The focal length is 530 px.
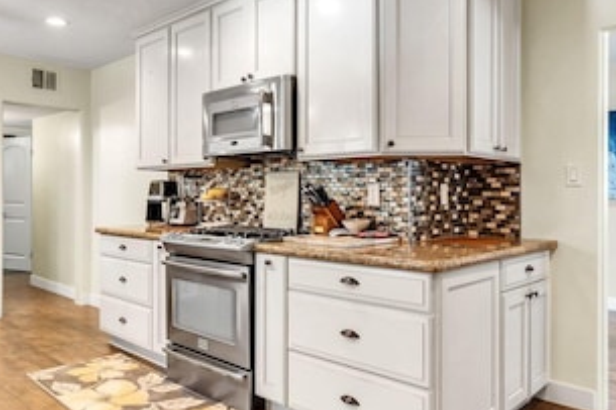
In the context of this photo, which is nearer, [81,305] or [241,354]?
[241,354]

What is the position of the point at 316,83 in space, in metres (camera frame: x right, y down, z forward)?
(0.03, -0.68, 2.93)

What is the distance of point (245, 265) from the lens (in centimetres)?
271

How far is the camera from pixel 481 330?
240 cm

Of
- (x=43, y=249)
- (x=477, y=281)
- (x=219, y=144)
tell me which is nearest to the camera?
(x=477, y=281)

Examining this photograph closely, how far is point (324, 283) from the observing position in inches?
94.4

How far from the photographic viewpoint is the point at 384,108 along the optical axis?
2.69m

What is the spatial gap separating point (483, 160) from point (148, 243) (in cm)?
212

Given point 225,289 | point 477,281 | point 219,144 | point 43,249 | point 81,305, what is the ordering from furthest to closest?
point 43,249
point 81,305
point 219,144
point 225,289
point 477,281

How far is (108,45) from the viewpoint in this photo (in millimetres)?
4521

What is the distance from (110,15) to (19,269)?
5.11 metres

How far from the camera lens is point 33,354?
3.65 m

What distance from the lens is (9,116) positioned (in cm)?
662

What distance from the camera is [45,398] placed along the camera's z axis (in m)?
2.86

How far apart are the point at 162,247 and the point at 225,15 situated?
5.15 ft

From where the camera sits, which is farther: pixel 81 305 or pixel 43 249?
pixel 43 249

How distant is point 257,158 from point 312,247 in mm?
1314

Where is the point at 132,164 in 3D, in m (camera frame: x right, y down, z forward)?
(-1.70, -0.39, 4.90)

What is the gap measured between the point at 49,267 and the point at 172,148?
334 centimetres

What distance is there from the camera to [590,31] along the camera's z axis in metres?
2.94

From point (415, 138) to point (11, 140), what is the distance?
678cm

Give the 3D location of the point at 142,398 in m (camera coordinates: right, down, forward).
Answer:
(-0.94, 1.08, 2.88)

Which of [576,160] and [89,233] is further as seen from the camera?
[89,233]
